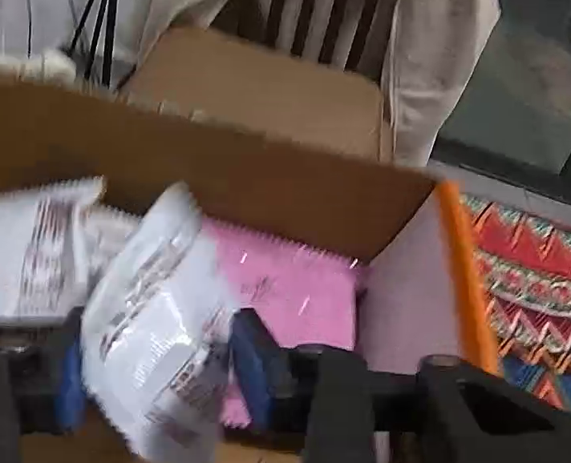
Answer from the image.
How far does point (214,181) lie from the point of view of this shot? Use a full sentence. Measured from the camera, point (214,181) is 243 millimeters away.
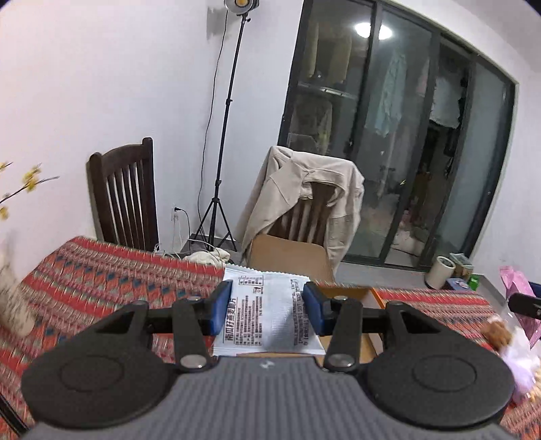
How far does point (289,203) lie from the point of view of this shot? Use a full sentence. Measured from the camera, point (289,203) is 1212 millimeters away.
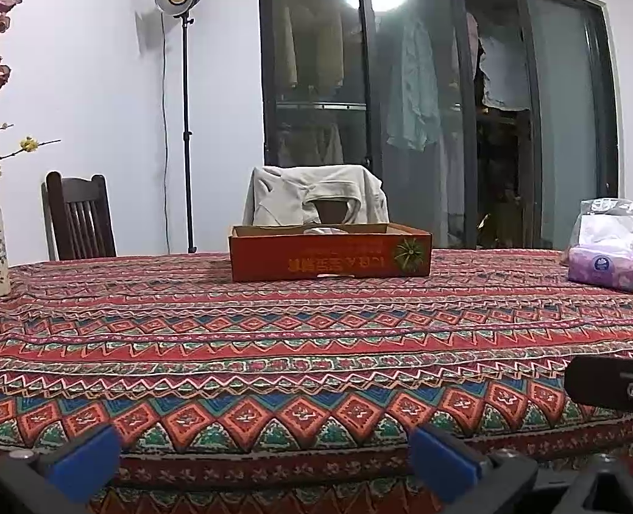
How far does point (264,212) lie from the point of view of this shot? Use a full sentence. Measured from the camera, point (264,212) is 1649 millimeters away.
